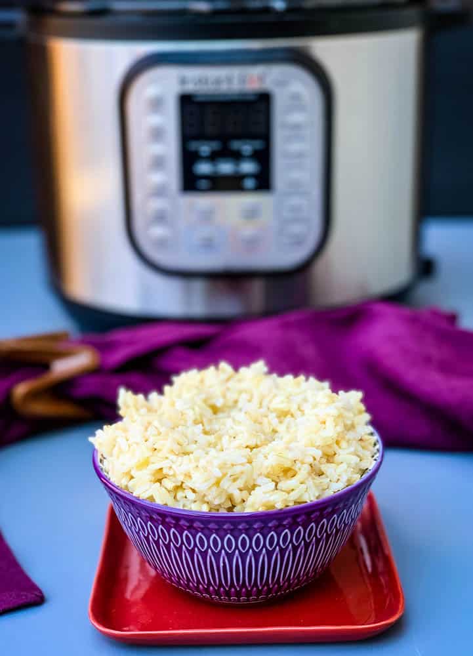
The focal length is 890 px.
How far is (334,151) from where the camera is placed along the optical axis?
0.80 m

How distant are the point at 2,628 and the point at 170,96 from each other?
467 millimetres

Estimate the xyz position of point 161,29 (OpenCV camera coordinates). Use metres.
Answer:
(-0.06, -0.25, 0.75)

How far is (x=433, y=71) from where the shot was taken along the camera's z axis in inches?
47.6

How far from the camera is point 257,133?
775mm

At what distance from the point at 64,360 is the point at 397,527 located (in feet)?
1.04

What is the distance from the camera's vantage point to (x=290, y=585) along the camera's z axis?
18.2 inches

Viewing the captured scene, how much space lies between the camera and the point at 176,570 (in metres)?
0.46

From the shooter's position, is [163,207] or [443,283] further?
[443,283]

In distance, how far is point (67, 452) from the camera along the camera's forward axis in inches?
27.0

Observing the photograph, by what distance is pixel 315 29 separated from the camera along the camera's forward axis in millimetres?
757

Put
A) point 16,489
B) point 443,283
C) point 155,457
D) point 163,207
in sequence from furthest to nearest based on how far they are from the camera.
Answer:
point 443,283 > point 163,207 > point 16,489 > point 155,457

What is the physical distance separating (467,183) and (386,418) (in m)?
0.70

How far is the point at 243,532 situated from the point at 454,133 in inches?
37.1

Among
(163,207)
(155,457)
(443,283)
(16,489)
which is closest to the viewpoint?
(155,457)

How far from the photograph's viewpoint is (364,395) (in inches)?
27.2

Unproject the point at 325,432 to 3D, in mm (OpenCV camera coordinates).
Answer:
(45, 53, 452)

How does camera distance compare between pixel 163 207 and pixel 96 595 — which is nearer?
pixel 96 595

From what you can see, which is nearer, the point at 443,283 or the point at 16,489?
the point at 16,489

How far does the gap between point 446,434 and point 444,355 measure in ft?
0.23

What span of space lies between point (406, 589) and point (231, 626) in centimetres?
11

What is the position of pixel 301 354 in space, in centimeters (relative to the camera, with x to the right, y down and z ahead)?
(5, 2, 72)

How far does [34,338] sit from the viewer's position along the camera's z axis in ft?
2.53
